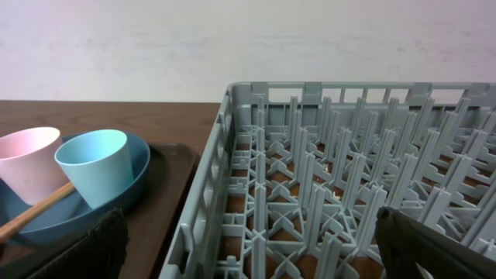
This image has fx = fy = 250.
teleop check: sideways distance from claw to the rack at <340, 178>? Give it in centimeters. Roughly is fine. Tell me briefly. Approximately 13 centimeters to the right.
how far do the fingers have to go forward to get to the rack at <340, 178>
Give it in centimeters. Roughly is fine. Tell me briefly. That'd be 23 centimeters.
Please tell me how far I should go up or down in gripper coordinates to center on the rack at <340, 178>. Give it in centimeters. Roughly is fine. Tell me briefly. It's 13 centimeters down.
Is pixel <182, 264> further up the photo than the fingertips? No.
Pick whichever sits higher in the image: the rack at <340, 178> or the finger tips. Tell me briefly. In the image, the rack at <340, 178> appears higher than the finger tips.
